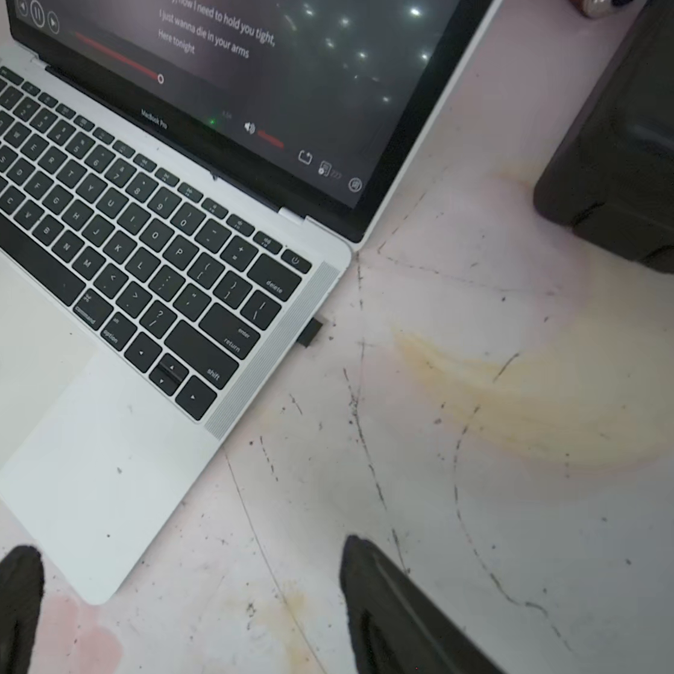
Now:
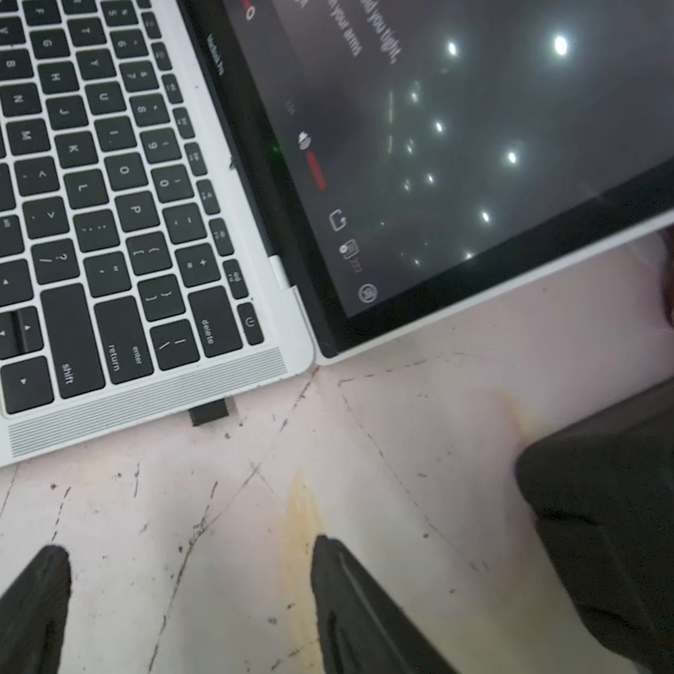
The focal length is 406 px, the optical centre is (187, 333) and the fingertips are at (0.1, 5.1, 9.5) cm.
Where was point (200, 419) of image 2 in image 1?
[307, 340]
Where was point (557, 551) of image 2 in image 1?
[601, 239]
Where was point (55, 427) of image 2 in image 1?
[229, 409]
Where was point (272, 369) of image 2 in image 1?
[329, 277]
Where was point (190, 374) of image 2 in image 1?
[283, 319]
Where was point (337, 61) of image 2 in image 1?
[239, 67]
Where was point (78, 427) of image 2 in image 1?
[241, 399]
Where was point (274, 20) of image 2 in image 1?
[179, 72]
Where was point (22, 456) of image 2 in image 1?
[222, 437]
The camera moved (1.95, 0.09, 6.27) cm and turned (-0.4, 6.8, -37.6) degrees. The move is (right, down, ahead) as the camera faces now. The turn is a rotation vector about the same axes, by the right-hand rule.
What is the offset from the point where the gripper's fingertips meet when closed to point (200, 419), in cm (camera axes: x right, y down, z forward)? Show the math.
In image 1: (307, 340)
Lens distortion: small
Without the rotation = (307, 340) rotated by (0.4, -6.8, 37.6) degrees = (232, 392)
Shift in x = 232 - 200 = 32 px
Pixels from centre = 232 - 187 = 45 px
Depth = (focal length · move right - pixels from centre · move ahead) / shift = (406 · 1.95 - 45 · 6.27) / 32 = (791.7 - 282.15) / 32 = 509.55 / 32 = 15.9 cm
Right of the camera ≈ 0.5 cm
Down from the camera ≈ 3.2 cm
Offset = (right, down, depth) - fingertips = (0.5, 3.2, 15.9) - (0.1, 5.1, 9.5) = (0.4, -1.9, 6.4) cm
Would closing now pinch that exact spot? no
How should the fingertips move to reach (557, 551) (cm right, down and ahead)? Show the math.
In image 1: (601, 239)
Lens distortion: small, but non-square pixels can throw off triangulation
Estimated depth ≈ 15.7 cm
Right of the camera ≈ 14.4 cm
Down from the camera ≈ 7.9 cm
Offset = (right, down, depth) - fingertips = (14.4, 7.9, 15.7) - (0.1, 5.1, 9.5) = (14.3, 2.8, 6.2) cm
Would closing now pinch that exact spot? no
